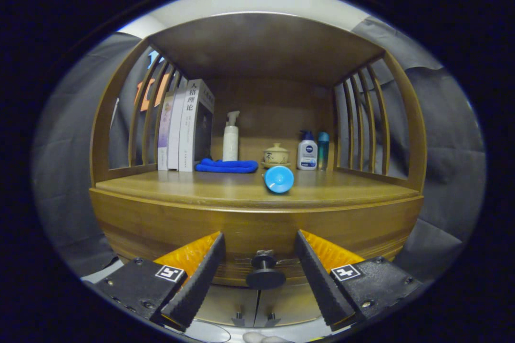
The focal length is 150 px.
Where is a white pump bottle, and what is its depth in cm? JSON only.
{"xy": [231, 132], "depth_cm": 43.0}
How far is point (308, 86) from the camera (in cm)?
45.6
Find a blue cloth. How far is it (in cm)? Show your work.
Position in the image: (209, 166)
Edge pixels: (197, 164), (257, 167)
Span in pixels = sqrt((257 - 197)**2 + (167 - 164)**2) = 60 px
True span ~ 14.0 cm
Depth = focal length * true span / span in pixels = 150 * 14.0 / 60 = 35.0 cm
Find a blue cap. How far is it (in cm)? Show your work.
Position in the image: (278, 175)
Edge pixels: (264, 179), (293, 179)
Span in pixels = 293 - 264 = 29 px
True span ~ 3.2 cm
Depth = focal length * true span / span in pixels = 150 * 3.2 / 29 = 16.6 cm
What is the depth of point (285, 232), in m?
0.14
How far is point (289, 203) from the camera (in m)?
0.14
